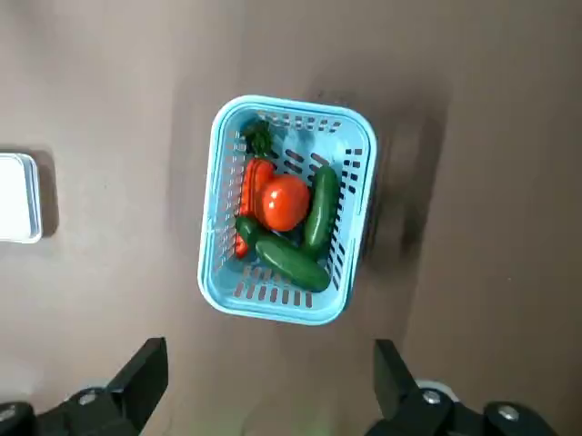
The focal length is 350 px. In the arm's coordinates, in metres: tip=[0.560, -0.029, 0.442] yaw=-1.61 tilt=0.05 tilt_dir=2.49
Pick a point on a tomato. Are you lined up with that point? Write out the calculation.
Tomato: at (285, 202)
Spot straight below the gripper: (295, 216)
Error right in the picture ≈ -0.014 m
Error up in the picture ≈ 0.022 m
Picture right, in the arm's axes = (cos(yaw), sin(yaw)) = (cos(-1.61), sin(-1.61)) = (-0.039, -0.999)
Picture up, in the arm's axes = (-sin(yaw), cos(yaw)) = (0.999, -0.039)
Move = error right × picture right + error up × picture up = -0.014 × (-0.039, -0.999) + 0.022 × (0.999, -0.039) = (0.023, 0.013) m
Goal = tip + move = (0.560, -0.029) + (0.023, 0.013) = (0.583, -0.016) m
Distance to move = √(0.023² + 0.013²) = 0.026 m
Lined up (within 0.02 m)? 0.026 ≥ 0.02, so no
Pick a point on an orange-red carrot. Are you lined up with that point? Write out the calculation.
Orange-red carrot: at (251, 192)
Spot straight below the gripper: (295, 216)
Error right in the picture ≈ -0.067 m
Error up in the picture ≈ 0.034 m
Picture right, in the arm's axes = (cos(yaw), sin(yaw)) = (cos(-1.61), sin(-1.61)) = (-0.039, -0.999)
Picture up, in the arm's axes = (-sin(yaw), cos(yaw)) = (0.999, -0.039)
Move = error right × picture right + error up × picture up = -0.067 × (-0.039, -0.999) + 0.034 × (0.999, -0.039) = (0.037, 0.066) m
Goal = tip + move = (0.560, -0.029) + (0.037, 0.066) = (0.597, 0.037) m
Distance to move = √(0.037² + 0.066²) = 0.076 m
Lined up (within 0.02 m)? 0.076 ≥ 0.02, so no
